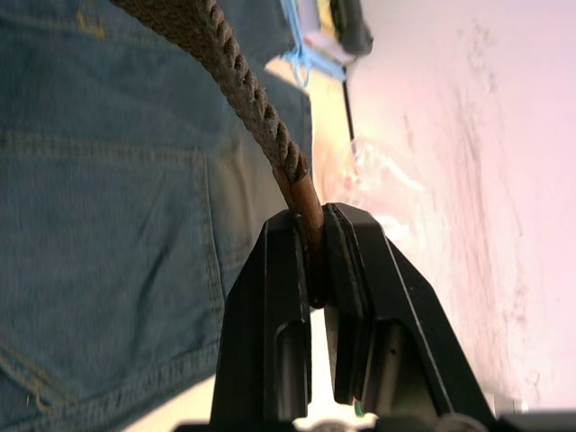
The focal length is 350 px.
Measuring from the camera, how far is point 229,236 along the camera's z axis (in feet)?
0.987

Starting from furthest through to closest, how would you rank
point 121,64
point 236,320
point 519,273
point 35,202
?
point 519,273 > point 121,64 > point 35,202 > point 236,320

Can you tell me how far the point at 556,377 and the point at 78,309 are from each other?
646 millimetres

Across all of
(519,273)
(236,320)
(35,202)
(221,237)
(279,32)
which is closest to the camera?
(236,320)

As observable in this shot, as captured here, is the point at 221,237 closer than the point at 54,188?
No

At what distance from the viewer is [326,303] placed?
0.256 ft

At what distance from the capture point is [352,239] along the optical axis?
75 millimetres

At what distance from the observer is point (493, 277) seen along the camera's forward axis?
55.5cm

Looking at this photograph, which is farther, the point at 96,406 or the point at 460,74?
the point at 460,74

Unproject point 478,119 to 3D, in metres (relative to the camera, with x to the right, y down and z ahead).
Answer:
(0.297, -0.147, 0.546)

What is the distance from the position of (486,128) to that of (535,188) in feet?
0.375

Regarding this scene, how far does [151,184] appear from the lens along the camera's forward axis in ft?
0.785

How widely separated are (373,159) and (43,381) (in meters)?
0.559

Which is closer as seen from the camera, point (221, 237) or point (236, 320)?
point (236, 320)

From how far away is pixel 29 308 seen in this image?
16.9cm

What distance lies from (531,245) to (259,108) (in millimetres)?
588

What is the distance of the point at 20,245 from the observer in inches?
6.64

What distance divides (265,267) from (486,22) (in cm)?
62.6

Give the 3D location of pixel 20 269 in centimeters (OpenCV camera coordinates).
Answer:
(-12.8, 2.7, 16.8)

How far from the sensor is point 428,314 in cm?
6.1

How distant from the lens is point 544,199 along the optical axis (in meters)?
0.512

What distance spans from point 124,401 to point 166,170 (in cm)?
14.8

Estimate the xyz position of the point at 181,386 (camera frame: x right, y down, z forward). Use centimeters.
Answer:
(-7.3, 12.0, 24.3)
